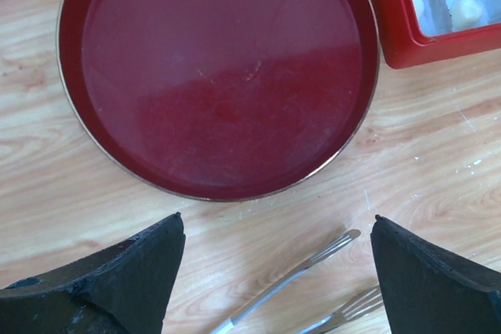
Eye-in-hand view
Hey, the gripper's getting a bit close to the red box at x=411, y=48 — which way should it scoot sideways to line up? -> right
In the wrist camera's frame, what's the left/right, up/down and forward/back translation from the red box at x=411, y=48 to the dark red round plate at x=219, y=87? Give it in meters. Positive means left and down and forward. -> (+0.183, +0.029, +0.024)
